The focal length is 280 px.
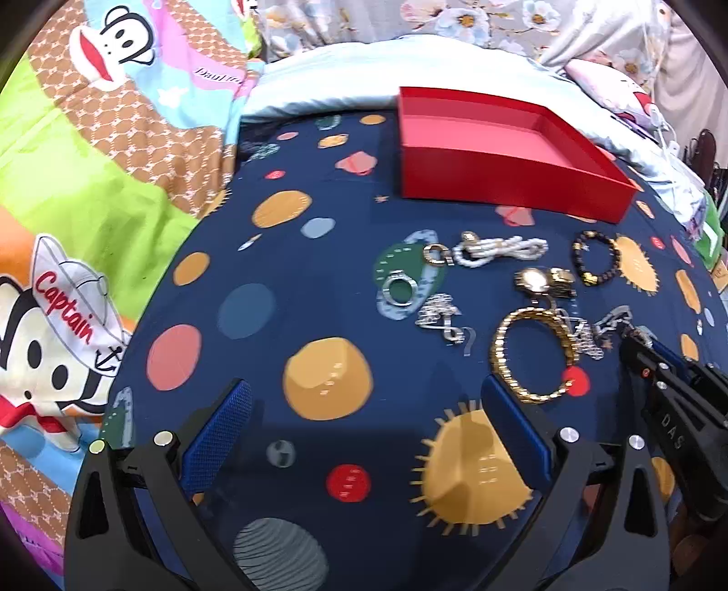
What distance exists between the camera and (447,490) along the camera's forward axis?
10.3 cm

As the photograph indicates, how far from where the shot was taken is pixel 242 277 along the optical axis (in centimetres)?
18.7

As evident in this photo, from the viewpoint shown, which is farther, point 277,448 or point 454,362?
point 454,362

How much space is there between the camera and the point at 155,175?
0.249 m

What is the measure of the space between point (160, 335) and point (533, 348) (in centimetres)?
24.8

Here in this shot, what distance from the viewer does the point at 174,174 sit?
0.894ft

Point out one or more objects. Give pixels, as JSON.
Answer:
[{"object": "gold chain bracelet", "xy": [533, 355]}]

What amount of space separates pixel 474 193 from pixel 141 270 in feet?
1.092

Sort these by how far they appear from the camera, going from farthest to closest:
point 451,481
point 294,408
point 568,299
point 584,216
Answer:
1. point 584,216
2. point 568,299
3. point 294,408
4. point 451,481

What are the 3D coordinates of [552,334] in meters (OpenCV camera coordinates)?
(0.118, 0.024, 0.146)

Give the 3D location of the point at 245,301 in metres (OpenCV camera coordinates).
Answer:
(-0.078, 0.004, 0.174)

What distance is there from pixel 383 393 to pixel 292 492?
0.069 m

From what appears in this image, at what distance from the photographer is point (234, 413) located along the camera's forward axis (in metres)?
0.095

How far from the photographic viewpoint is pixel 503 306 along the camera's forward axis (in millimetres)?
160

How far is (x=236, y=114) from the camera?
351mm

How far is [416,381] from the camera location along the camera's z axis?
138 mm

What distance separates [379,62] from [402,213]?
0.607 meters

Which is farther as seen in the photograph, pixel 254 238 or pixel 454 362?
pixel 254 238
